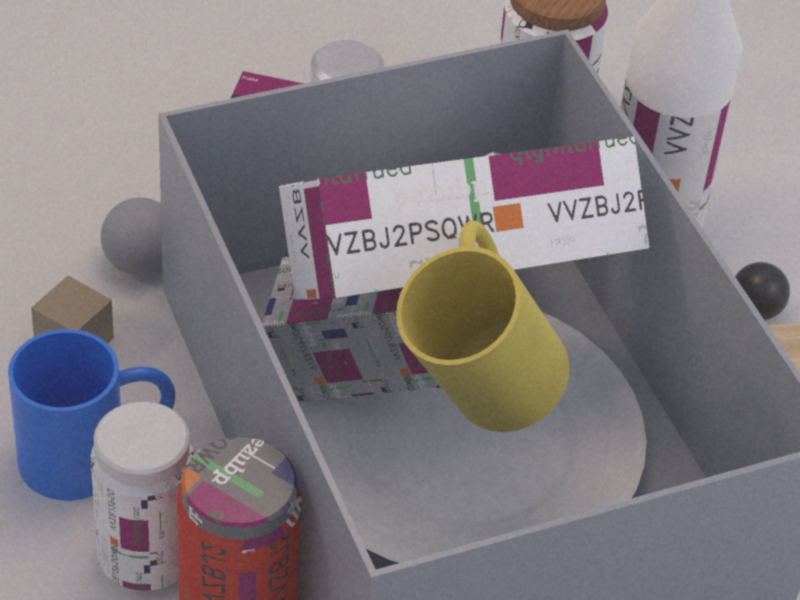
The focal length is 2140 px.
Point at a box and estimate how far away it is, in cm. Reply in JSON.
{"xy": [438, 200], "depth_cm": 133.2}
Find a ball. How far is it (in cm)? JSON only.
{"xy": [134, 236], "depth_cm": 151.0}
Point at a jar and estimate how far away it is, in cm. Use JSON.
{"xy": [139, 493], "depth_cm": 128.4}
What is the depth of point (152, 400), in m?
1.47
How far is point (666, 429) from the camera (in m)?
1.48
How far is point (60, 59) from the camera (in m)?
1.71
